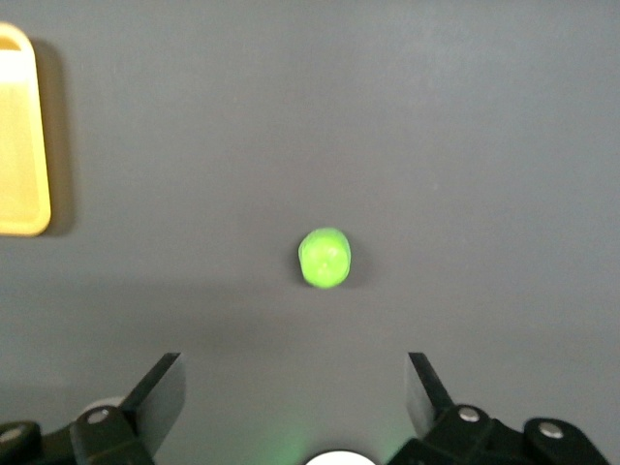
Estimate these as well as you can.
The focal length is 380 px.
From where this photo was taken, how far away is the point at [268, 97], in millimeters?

494 mm.

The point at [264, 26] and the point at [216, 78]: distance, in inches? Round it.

About 4 in.

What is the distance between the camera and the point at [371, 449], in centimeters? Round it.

I'd estimate 60 cm.

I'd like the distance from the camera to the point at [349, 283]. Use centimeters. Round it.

The point at [349, 283] sits about 54 cm away.

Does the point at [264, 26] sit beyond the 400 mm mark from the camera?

Yes

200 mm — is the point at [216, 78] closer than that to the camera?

No

